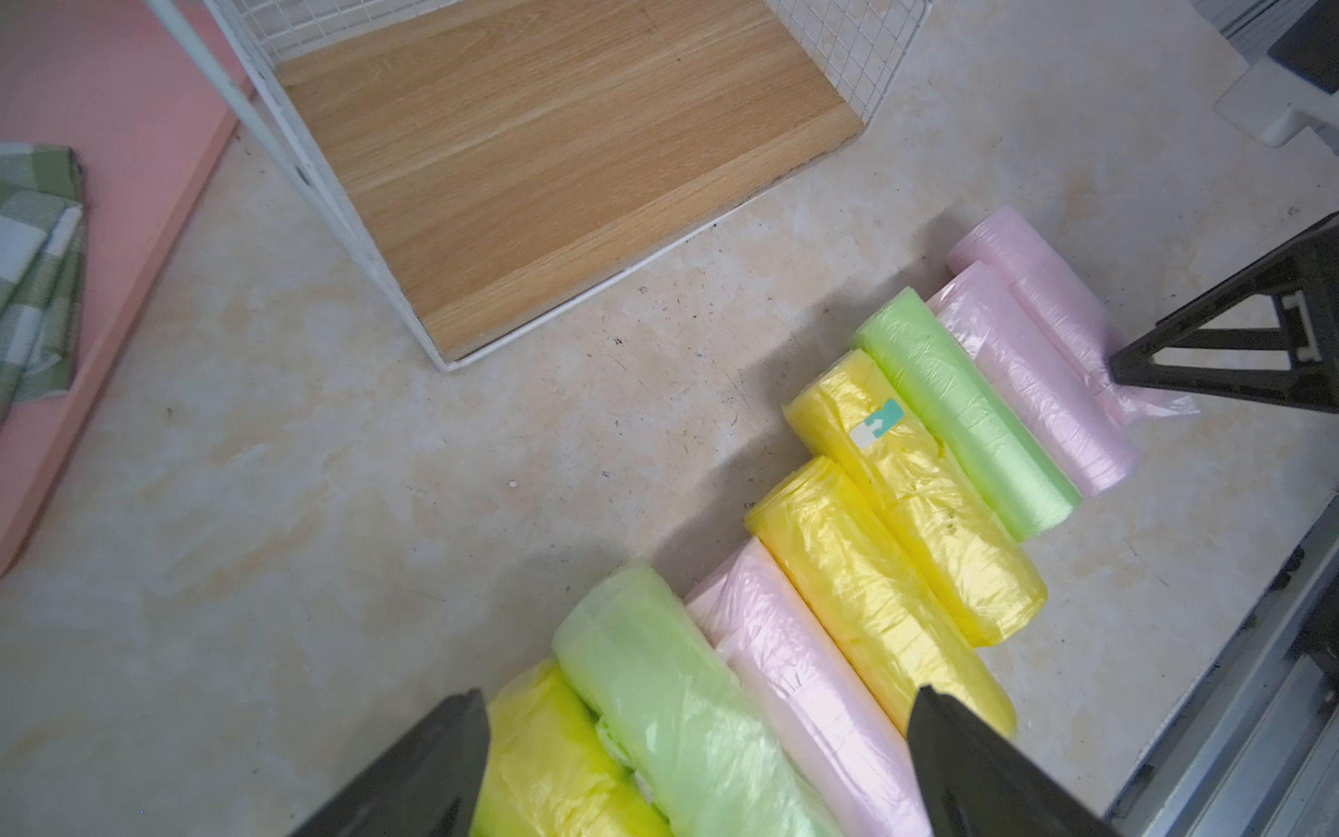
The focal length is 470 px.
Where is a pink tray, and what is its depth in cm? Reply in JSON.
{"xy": [127, 123], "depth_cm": 23.6}
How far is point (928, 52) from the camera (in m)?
0.34
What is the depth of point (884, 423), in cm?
21.3
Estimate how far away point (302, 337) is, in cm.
23.0
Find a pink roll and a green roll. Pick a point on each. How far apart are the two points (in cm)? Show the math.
Pink roll: pixel (1062, 306), depth ≈ 26.3 cm
Green roll: pixel (1025, 486), depth ≈ 22.1 cm
Gap in the image plane ≈ 10.4 cm
Depth gap = 26.3 - 22.1 = 4.2 cm
Straight-line distance = sqrt(gap in the image plane^2 + depth gap^2) = sqrt(10.4^2 + 4.2^2) = 11.2 cm
